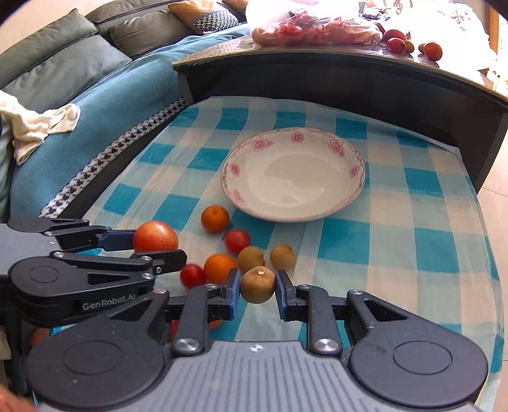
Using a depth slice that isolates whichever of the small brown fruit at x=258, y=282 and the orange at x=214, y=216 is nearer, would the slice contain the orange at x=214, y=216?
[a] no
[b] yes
a
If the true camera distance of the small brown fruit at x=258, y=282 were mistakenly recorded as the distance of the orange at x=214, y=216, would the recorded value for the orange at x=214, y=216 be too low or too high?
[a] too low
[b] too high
a
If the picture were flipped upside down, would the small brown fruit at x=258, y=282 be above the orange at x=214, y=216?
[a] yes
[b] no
a
